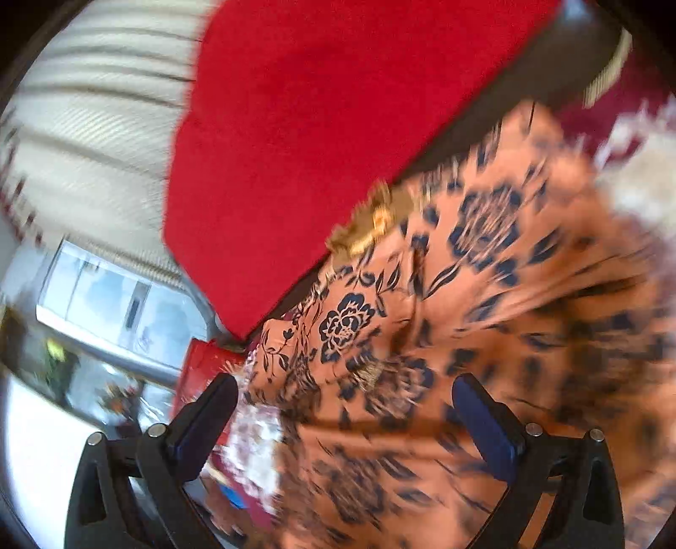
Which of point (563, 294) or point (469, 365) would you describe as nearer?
point (563, 294)

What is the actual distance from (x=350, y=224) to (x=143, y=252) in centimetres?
128.7

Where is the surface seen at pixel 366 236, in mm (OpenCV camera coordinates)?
(34, -77, 346)

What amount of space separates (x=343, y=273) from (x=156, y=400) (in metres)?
1.63

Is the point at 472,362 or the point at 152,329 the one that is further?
the point at 152,329

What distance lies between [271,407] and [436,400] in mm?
360

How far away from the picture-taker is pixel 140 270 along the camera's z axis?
3.715 feet

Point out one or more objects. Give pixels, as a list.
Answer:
- orange flowered garment (485, 296)

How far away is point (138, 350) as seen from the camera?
111.5 centimetres

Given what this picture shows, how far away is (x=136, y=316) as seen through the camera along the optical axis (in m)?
1.13

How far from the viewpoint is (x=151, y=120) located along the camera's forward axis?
54.2 centimetres

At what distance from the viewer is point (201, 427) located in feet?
0.24

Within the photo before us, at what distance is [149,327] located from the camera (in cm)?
116.9

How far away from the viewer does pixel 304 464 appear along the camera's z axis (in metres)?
0.30

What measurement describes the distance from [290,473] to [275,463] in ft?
0.20

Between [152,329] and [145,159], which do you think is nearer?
[145,159]

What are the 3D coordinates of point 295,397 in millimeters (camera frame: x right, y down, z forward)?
(-71, 160, 373)

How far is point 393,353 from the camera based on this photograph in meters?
0.24
